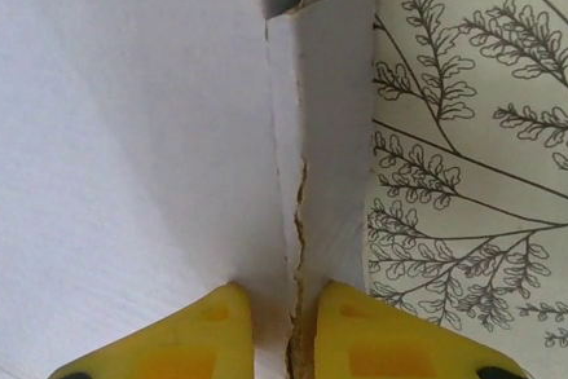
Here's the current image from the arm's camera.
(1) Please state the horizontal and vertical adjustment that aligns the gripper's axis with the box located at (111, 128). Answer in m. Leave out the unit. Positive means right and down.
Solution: -0.032, -0.030
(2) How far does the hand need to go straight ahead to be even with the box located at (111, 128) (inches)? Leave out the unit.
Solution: 0.7
